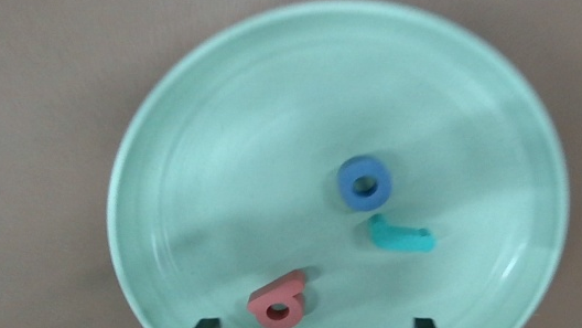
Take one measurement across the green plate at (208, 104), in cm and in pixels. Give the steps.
Real span: about 19.4 cm
Edge pixels: (107, 208), (568, 208)
Span in pixels = 568 - 107 = 461 px
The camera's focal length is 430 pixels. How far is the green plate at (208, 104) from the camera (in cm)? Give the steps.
Depth = focal length * real span / span in pixels = 430 * 19.4 / 461 = 18.1 cm
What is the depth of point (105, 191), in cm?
19.4
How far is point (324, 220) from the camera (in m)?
0.200
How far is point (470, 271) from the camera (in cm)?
21.3
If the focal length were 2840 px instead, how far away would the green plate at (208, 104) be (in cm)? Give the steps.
Depth = focal length * real span / span in pixels = 2840 * 19.4 / 461 = 119.5 cm
